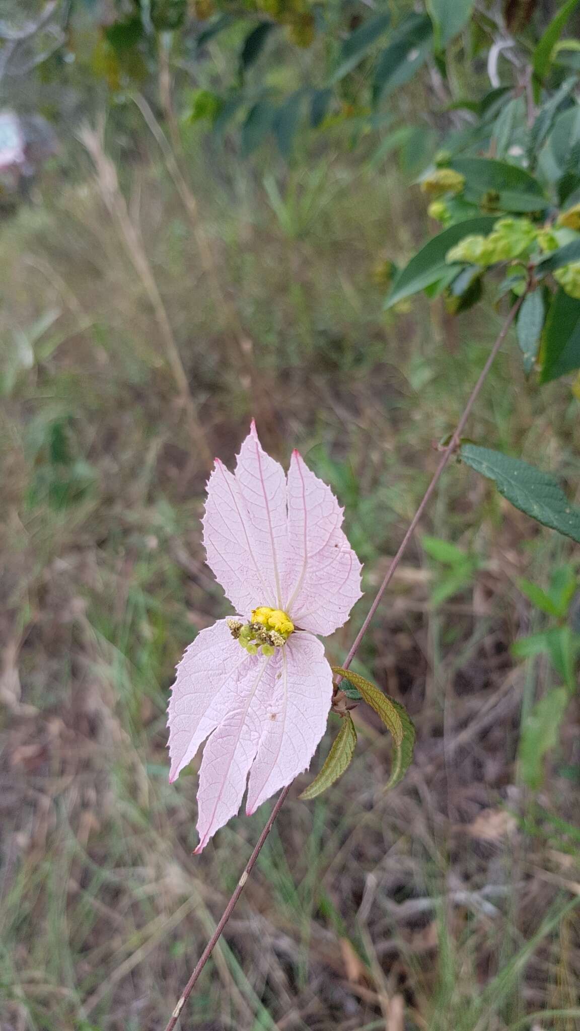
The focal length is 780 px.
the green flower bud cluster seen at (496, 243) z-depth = 22.1 centimeters
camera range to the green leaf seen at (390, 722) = 16.2 centimeters
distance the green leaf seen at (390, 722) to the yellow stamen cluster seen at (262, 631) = 3.2 centimeters
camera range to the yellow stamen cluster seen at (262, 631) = 16.6 centimeters
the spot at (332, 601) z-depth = 16.4 centimeters
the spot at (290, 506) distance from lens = 16.0 centimeters
